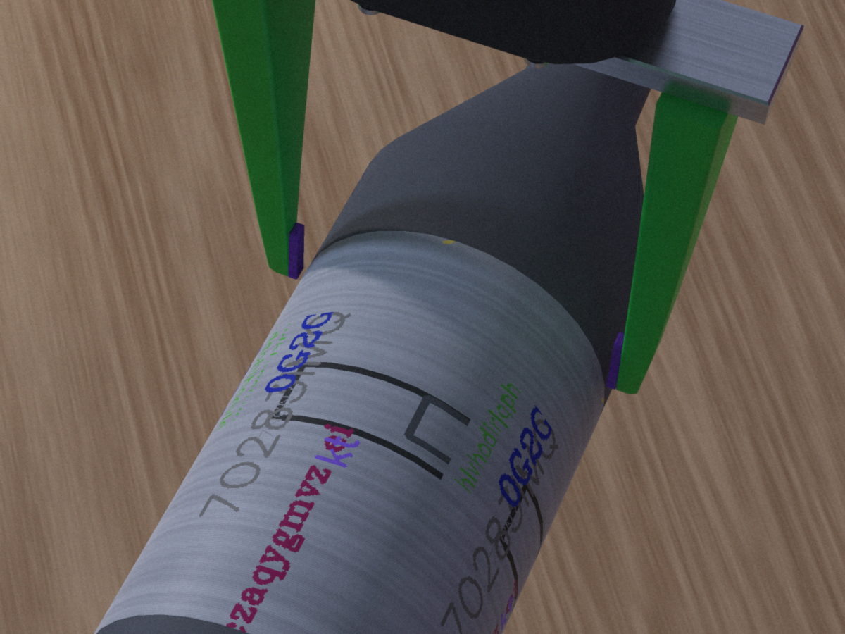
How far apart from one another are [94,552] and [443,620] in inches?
8.76

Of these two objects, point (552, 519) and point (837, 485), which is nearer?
point (552, 519)

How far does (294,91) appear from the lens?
1.666 feet

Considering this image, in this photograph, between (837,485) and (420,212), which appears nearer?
(420,212)

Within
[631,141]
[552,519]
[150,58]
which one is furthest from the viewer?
[150,58]

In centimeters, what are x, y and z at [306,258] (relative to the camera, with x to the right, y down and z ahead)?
(-3.6, -1.8, 74.0)

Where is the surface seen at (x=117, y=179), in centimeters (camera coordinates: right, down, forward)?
(-9.7, -4.4, 75.5)

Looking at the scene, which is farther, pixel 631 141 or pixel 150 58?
pixel 150 58

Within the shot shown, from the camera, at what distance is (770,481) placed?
0.698m

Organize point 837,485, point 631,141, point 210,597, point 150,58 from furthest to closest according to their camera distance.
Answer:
point 150,58 → point 837,485 → point 631,141 → point 210,597

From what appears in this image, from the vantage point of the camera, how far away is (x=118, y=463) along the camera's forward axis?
2.277 feet

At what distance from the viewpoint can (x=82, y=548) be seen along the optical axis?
2.221 feet

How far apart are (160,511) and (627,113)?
192 millimetres

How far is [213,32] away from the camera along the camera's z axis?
79.3cm

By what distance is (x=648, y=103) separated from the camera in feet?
2.564

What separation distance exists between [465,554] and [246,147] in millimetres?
102

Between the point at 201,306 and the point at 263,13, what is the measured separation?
26.4 centimetres

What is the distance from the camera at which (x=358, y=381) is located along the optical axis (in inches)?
19.54

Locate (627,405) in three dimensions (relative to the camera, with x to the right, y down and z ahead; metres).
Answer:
(0.062, 0.027, 0.712)

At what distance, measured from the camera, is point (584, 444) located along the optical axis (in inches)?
21.02

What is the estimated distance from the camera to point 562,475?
1.709ft

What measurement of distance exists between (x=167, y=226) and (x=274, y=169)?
0.232m

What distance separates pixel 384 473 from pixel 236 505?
0.031m
